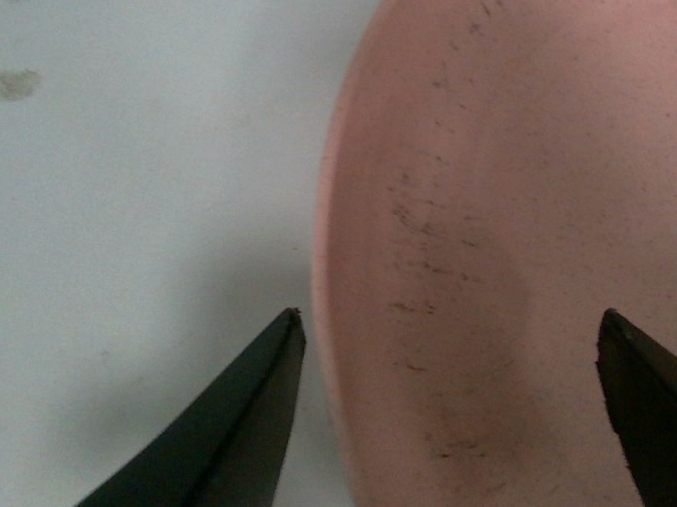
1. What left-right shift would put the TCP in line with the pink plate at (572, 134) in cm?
Probably 3.6 centimeters to the right.
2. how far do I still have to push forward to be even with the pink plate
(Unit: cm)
Roughly 4.3 centimeters.
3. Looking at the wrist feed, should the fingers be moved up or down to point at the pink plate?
The gripper should go up.
